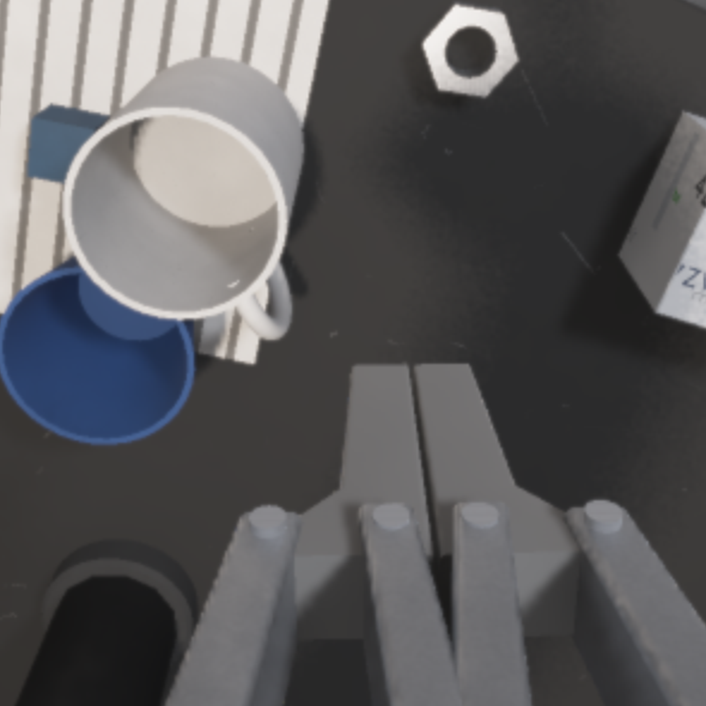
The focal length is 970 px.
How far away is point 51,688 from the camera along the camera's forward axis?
0.500m

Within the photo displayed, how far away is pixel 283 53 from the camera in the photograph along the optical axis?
1.498 ft

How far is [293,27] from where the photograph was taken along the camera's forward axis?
0.451 meters

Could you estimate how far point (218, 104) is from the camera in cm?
38.1

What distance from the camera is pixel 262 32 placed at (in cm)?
45.2

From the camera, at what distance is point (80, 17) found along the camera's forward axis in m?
0.450

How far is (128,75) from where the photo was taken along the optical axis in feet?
1.517

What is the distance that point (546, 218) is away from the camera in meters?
0.494

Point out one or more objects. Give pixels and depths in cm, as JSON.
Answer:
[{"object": "mug", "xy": [190, 195], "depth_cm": 48.6}, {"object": "nut", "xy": [482, 72], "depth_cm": 44.4}, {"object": "cup", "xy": [92, 360], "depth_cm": 50.3}, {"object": "block", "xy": [61, 140], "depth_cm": 44.8}]
